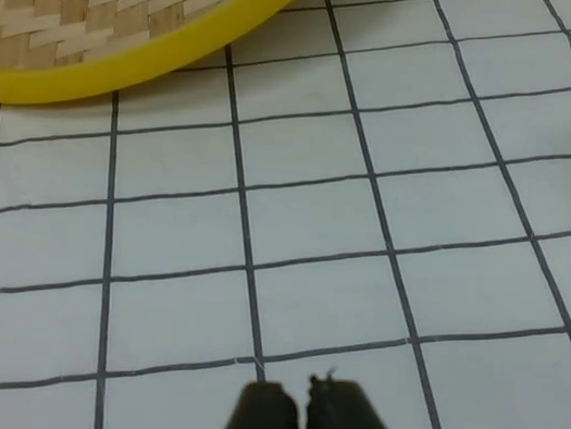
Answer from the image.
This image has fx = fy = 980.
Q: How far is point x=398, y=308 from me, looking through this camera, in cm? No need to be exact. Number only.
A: 30
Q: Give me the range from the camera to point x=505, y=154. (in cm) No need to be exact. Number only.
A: 35
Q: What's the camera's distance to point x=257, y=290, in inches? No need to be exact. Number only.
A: 12
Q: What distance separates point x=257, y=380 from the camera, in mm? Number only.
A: 281
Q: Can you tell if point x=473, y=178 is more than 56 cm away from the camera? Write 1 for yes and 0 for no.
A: 0
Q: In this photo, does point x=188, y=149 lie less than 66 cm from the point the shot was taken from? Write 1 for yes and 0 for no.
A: 1
